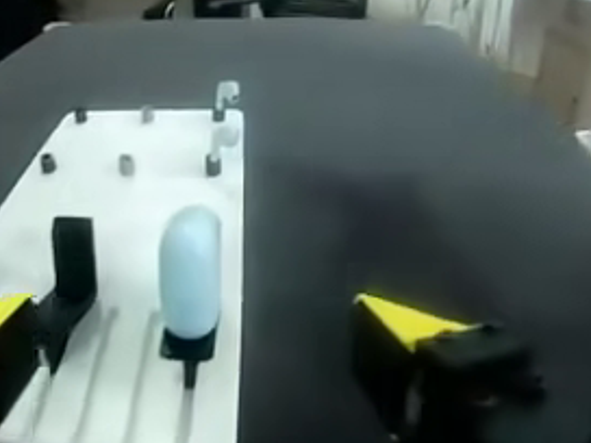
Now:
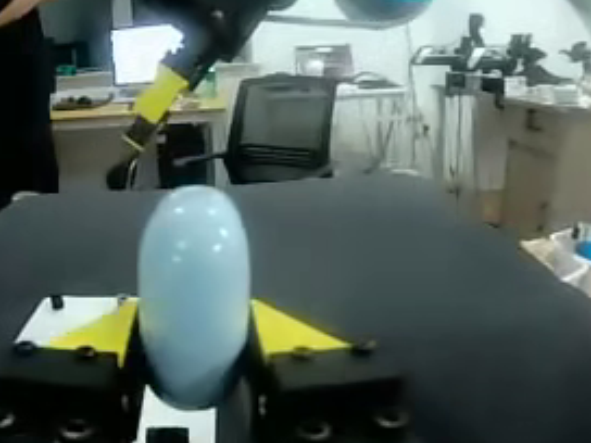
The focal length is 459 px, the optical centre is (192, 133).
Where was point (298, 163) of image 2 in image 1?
[335, 14]
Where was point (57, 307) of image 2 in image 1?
[80, 121]
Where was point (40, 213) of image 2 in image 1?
[69, 41]
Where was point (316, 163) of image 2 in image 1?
[353, 15]
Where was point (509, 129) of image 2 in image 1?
[549, 16]
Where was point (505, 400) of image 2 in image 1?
[527, 259]
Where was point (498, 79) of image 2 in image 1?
out of view
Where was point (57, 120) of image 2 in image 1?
out of view
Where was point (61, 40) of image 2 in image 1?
out of view
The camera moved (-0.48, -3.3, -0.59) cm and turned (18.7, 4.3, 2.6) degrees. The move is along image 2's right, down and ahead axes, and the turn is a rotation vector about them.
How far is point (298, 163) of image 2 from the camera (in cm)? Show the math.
In image 1: (335, 14)
Lens distortion: too large to triangulate
Estimated depth: about 163.0 cm
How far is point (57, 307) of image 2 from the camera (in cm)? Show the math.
In image 1: (80, 121)
Lens distortion: too large to triangulate
Estimated depth: about 36.8 cm
